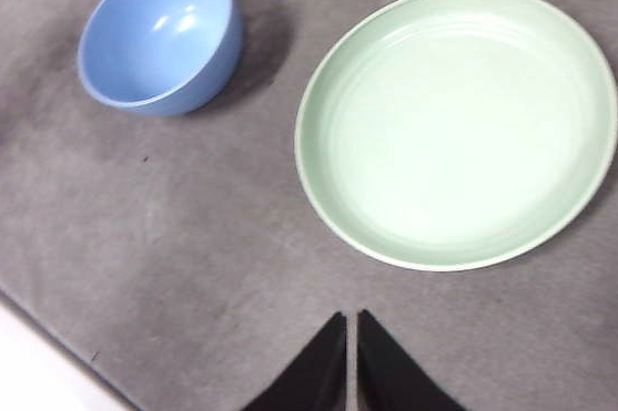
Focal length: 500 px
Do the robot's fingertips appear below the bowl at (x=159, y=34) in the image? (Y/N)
Y.

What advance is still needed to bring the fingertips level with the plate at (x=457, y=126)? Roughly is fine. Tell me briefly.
23 cm in the pointing direction.

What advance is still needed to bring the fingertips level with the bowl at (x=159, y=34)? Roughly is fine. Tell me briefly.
36 cm in the pointing direction.

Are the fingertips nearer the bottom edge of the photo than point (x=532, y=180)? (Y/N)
Y.

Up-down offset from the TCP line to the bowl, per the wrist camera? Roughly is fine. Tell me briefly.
Should be 5 cm up.

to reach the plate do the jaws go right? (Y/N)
Y.

